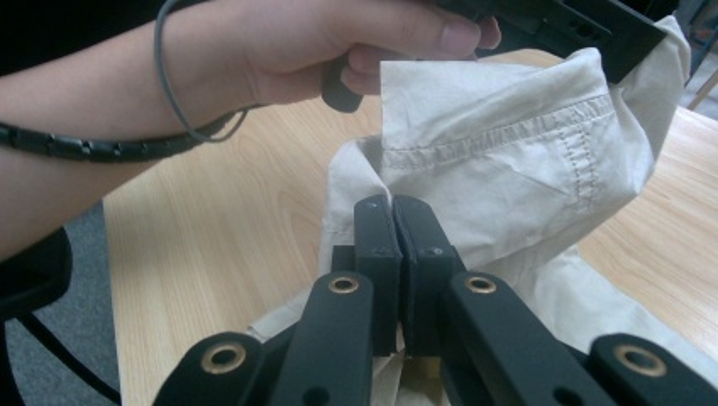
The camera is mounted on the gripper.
**How far is the fabric at [510, 161] from where the picture was taken?
1) 12.8 cm
2) 22.6 cm
3) 70.2 cm
4) 39.9 cm**
1)

**Depth to the point at [56, 208], please.
1) 31.9 cm
2) 20.9 cm**
2)

**Between the fabric at [510, 161] and the point at [508, 136], what's the distance?**
0.9 cm

